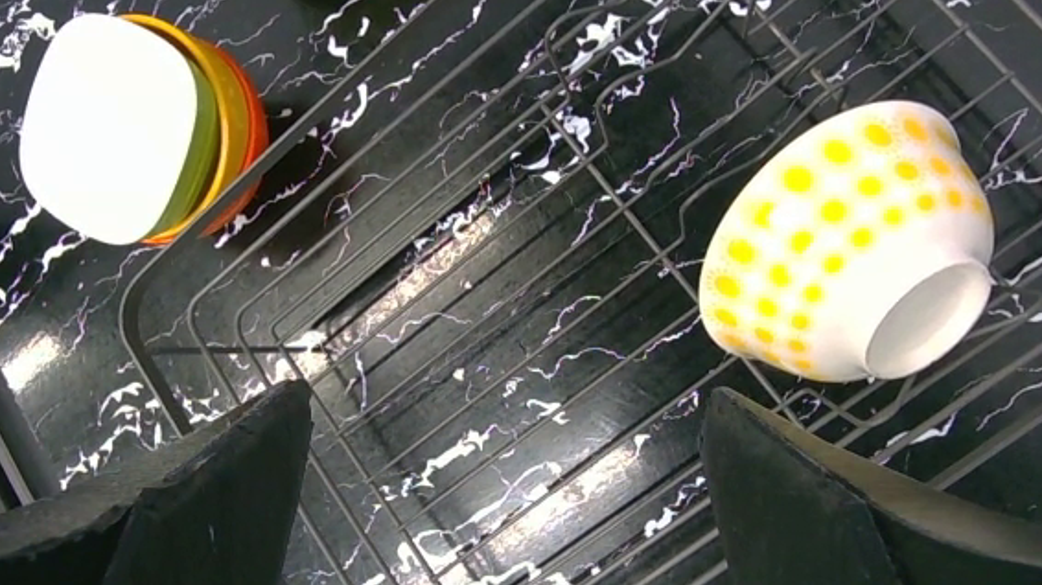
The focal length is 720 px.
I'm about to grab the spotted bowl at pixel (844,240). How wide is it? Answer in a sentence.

The true width of the spotted bowl at pixel (844,240) is 9.8 cm.

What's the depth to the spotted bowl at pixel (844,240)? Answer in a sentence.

In this image, the depth of the spotted bowl at pixel (844,240) is roughly 24.5 cm.

